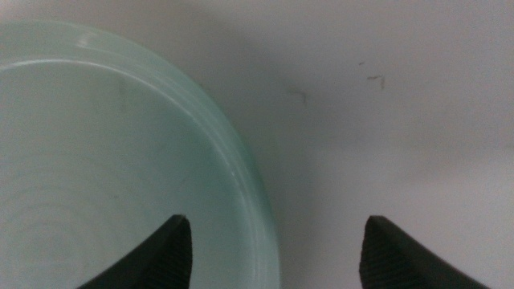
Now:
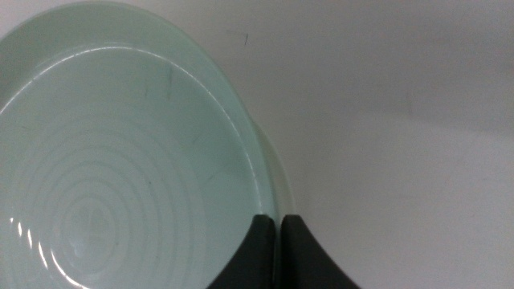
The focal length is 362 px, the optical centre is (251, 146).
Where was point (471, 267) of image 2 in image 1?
out of view
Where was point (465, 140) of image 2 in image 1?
out of view
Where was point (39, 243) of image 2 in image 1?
out of view
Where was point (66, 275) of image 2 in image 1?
out of view
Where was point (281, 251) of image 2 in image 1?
on the gripper
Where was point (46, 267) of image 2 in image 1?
out of view
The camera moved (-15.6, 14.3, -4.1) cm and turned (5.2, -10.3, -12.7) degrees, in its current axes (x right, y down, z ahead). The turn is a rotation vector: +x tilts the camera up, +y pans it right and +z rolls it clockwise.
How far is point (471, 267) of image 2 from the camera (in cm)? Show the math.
Same point in image 1: out of view, so can't triangulate
Estimated depth ≈ 16.9 cm
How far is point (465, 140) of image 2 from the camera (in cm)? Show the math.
Same point in image 1: out of view, so can't triangulate
Estimated depth ≈ 18.1 cm
